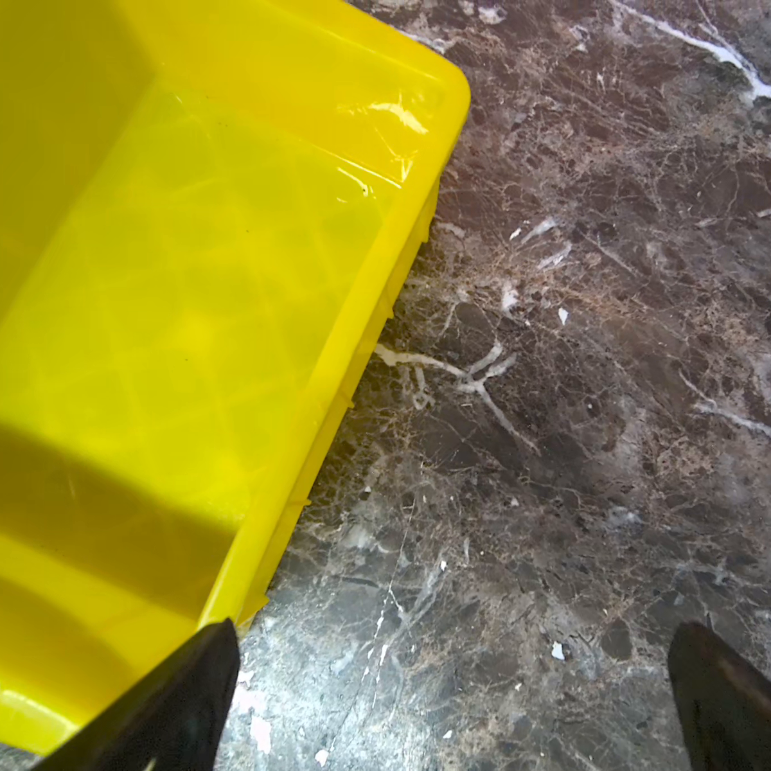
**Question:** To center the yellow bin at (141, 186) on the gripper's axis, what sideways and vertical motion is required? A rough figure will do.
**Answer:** 15 cm to the left, 8 cm up

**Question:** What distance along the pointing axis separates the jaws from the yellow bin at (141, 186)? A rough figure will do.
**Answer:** ~16 cm

